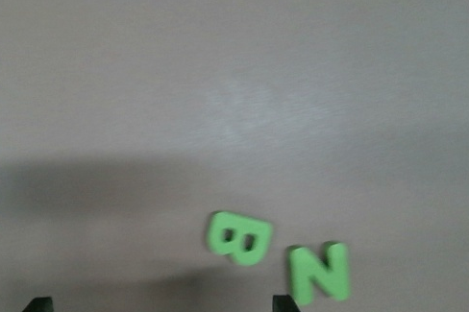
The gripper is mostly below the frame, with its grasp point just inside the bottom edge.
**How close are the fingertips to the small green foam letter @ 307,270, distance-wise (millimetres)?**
83 mm

